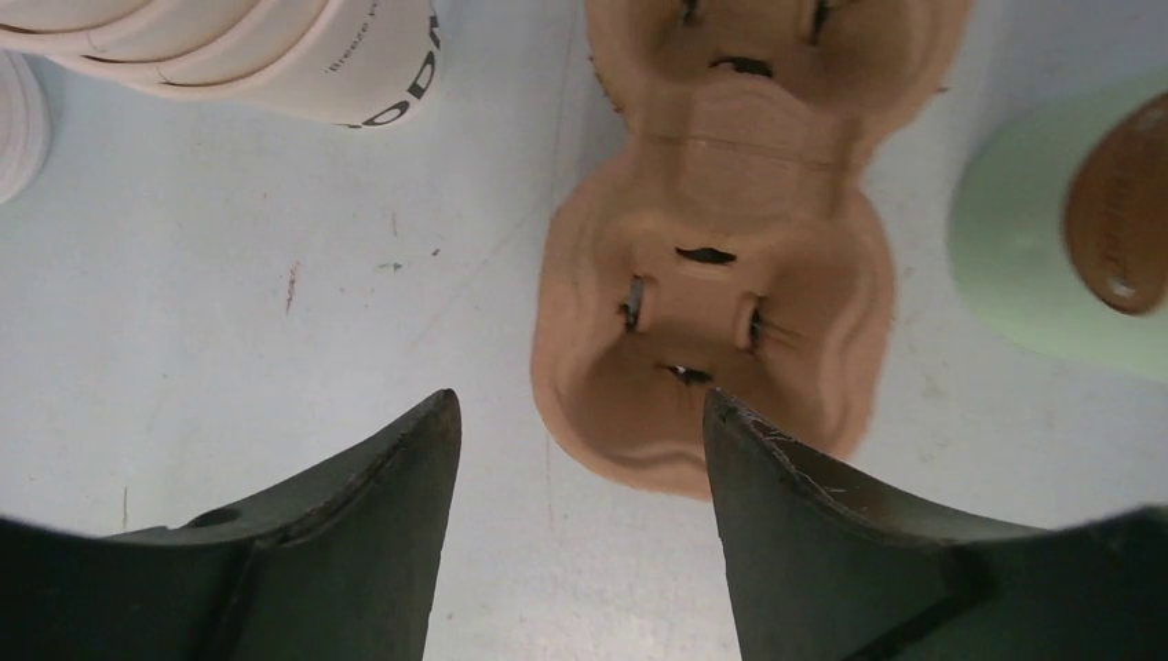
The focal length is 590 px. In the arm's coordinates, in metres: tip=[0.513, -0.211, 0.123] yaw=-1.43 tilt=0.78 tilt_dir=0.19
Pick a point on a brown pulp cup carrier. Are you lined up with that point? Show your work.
Brown pulp cup carrier: at (719, 282)
Going straight down, the gripper lands at: (589, 372)
Offset right in the image ~ 0.046 m
Offset up in the image ~ 0.029 m
Image right, in the arm's axes = (cos(yaw), sin(yaw)) = (cos(-1.43), sin(-1.43)) = (0.140, -0.990)
Image up, in the arm's axes = (-sin(yaw), cos(yaw)) = (0.990, 0.140)
Move = offset right * image right + offset up * image up = 0.046 * (0.140, -0.990) + 0.029 * (0.990, 0.140) = (0.035, -0.041) m
New position = tip + move = (0.513, -0.211) + (0.035, -0.041) = (0.548, -0.252) m
Distance to move = sqrt(0.035**2 + (-0.041)**2) = 0.054 m
Lined up (within 0.02 m)? 0.054 >= 0.02, so no
